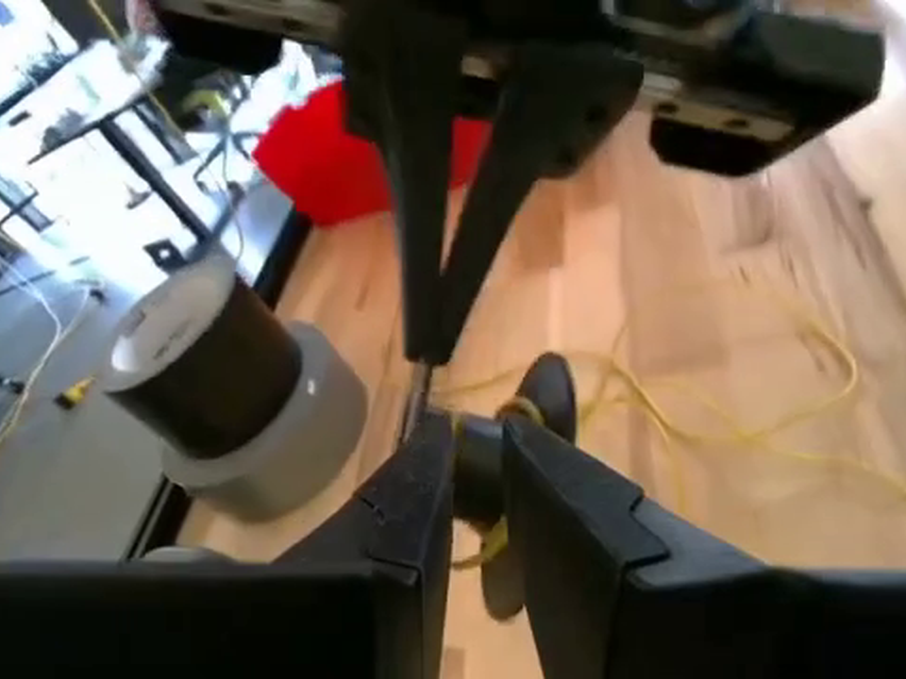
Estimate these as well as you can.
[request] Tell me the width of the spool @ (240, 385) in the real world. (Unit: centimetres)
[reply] 17.3
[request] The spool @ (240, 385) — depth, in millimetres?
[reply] 359
